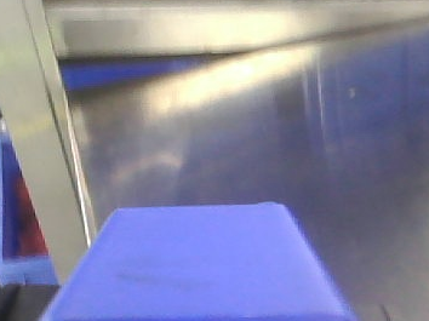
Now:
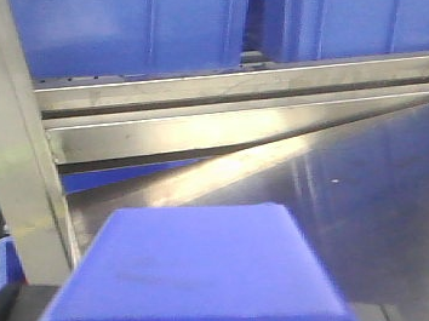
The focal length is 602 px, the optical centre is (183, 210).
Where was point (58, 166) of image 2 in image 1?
[59, 58]
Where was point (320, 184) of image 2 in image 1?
[331, 98]
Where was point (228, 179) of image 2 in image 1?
[238, 84]
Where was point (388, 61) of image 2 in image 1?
out of view
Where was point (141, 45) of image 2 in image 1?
out of view
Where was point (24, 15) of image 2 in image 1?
out of view
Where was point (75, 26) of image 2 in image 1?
out of view
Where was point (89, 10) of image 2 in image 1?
out of view
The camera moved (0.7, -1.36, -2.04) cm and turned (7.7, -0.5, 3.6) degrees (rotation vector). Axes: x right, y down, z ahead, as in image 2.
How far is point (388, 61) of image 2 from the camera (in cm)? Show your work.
Same point in image 1: out of view, so can't triangulate
Estimated depth ≈ 70.9 cm
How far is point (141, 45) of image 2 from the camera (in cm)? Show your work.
Same point in image 1: out of view, so can't triangulate
Estimated depth ≈ 68.4 cm
